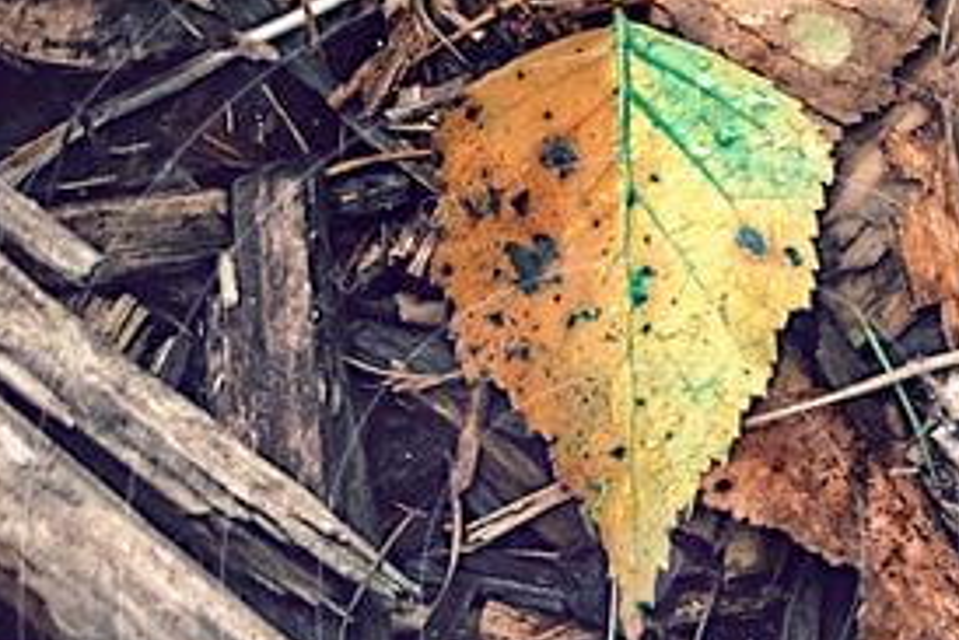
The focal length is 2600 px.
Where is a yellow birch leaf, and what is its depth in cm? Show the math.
Location: (628, 260)
Edges: (621, 15), (628, 631)
Size in the image = √((628 − 621)² + (631 − 15)²) = 616 px
Physical size ≈ 4.8 cm
Depth = focal length × physical size / size in the image = 2600 × 4.8 / 616 = 20.3 cm
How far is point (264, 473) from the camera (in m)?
0.205
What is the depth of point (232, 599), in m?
0.205
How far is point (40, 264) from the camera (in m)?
0.205
